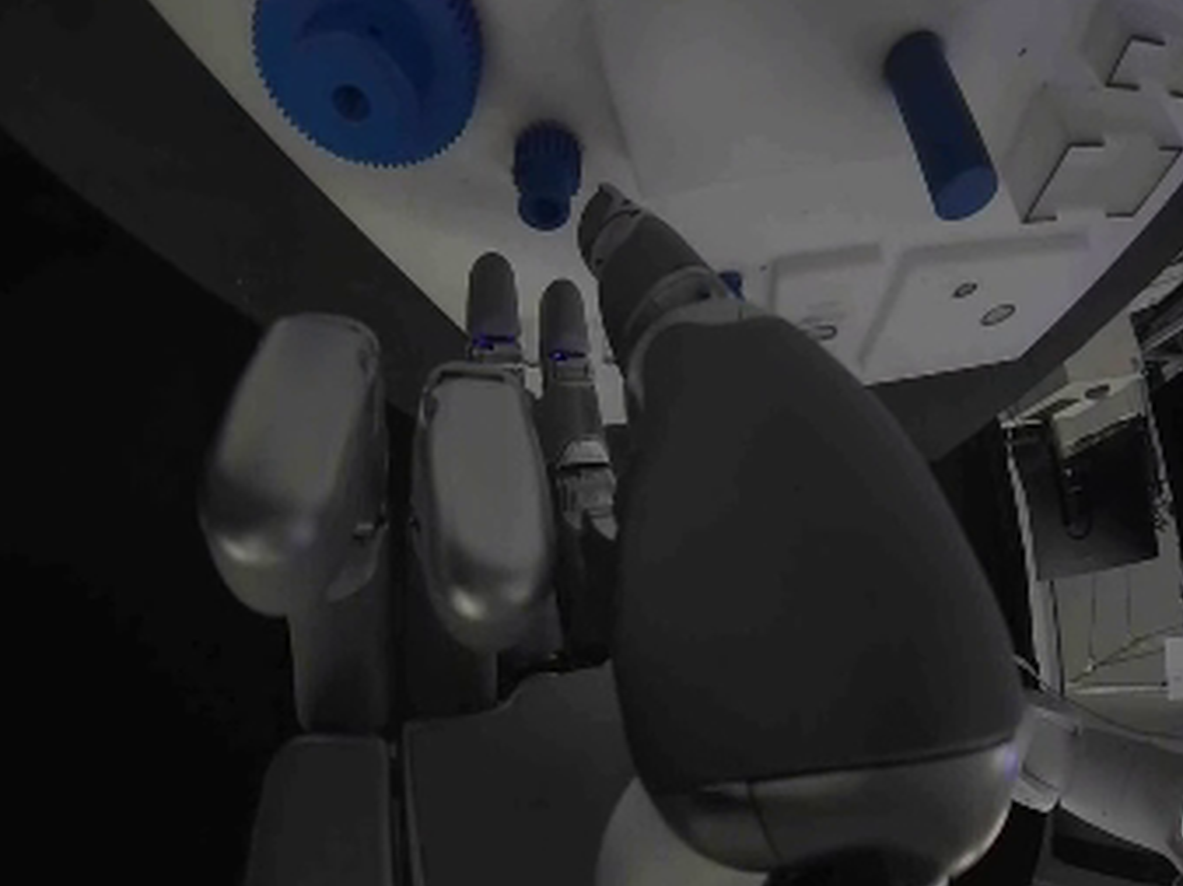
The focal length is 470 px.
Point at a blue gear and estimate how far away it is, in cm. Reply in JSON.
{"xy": [372, 26], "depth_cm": 8.4}
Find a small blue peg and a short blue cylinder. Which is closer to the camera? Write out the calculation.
Small blue peg: pixel (544, 176), depth: about 12.8 cm
Short blue cylinder: pixel (936, 120), depth: about 9.0 cm
Compare the depths: 9.0 < 12.8
Closer to the camera: short blue cylinder
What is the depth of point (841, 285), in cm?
21.0
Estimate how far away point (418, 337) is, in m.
0.244
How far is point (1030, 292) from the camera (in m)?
0.217
